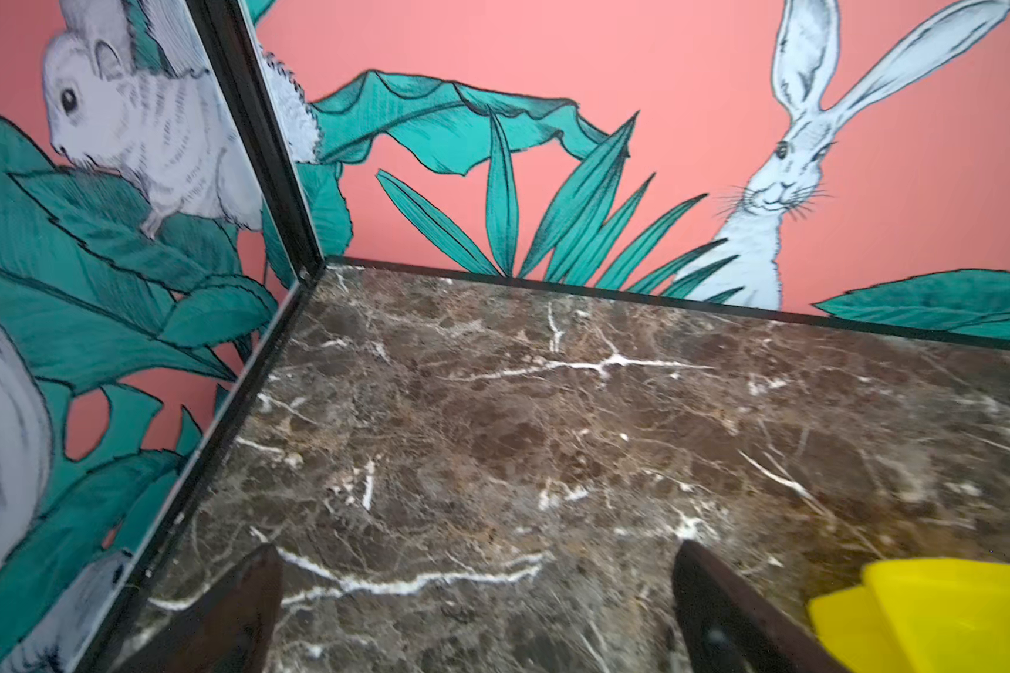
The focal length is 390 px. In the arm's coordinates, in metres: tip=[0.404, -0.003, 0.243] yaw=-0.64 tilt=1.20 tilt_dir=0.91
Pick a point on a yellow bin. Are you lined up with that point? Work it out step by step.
Yellow bin: pixel (906, 629)
Going straight down, the gripper lands at: (463, 662)
Error right in the image ≈ 0.242 m
Error up in the image ≈ 0.008 m
Image right, in the arm's axes = (cos(yaw), sin(yaw)) = (cos(-0.64), sin(-0.64)) = (0.802, -0.597)
Image up, in the arm's axes = (-sin(yaw), cos(yaw)) = (0.597, 0.802)
Move = error right * image right + error up * image up = 0.242 * (0.802, -0.597) + 0.008 * (0.597, 0.802) = (0.199, -0.138) m
New position = tip + move = (0.404, -0.003) + (0.199, -0.138) = (0.603, -0.141) m
Distance to move = sqrt(0.199^2 + (-0.138)^2) = 0.242 m
Lined up (within 0.02 m)? 0.242 >= 0.02, so no
